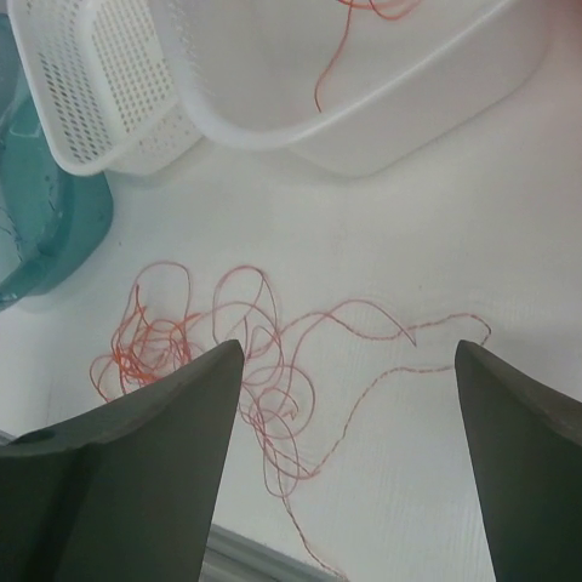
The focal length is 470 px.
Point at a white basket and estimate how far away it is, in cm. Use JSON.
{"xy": [411, 78], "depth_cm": 28.2}
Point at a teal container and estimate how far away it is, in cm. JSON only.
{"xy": [34, 218], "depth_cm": 65.4}
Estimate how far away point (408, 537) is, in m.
0.39
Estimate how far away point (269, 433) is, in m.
0.45
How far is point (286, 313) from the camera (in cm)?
45.8
